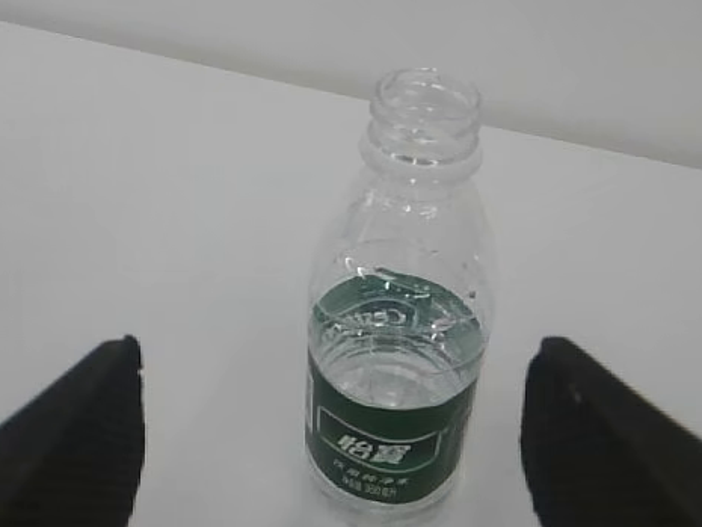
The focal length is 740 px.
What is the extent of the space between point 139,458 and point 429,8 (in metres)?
0.43

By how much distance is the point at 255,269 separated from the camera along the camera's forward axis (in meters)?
0.39

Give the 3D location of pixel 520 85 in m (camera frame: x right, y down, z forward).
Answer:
(0.116, -0.122, 0.503)

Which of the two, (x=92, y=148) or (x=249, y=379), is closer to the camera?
(x=249, y=379)

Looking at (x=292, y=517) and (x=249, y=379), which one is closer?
(x=292, y=517)

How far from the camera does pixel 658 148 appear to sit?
1.651 ft

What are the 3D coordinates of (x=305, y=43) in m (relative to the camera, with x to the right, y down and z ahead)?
(-0.033, -0.162, 0.534)

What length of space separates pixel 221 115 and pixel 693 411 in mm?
336

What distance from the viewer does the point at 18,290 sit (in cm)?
37.3

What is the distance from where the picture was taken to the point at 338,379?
0.789 ft

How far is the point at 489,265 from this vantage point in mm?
405

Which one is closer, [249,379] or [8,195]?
[249,379]

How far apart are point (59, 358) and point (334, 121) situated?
0.812 feet

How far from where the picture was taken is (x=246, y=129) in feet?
1.61

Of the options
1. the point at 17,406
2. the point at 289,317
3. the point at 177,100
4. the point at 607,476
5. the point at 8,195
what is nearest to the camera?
the point at 607,476

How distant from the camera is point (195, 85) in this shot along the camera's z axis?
0.53 metres

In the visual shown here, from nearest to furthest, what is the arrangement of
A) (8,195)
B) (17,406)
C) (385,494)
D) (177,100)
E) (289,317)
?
1. (385,494)
2. (17,406)
3. (289,317)
4. (8,195)
5. (177,100)

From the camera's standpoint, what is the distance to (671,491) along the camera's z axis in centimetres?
7.9

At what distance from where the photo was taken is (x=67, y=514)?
9.0cm

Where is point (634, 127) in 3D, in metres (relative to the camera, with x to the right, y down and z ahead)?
(0.191, -0.092, 0.498)

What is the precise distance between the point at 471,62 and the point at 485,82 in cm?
1.7

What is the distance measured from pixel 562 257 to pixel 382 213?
228mm

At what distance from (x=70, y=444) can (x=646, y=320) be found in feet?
1.13
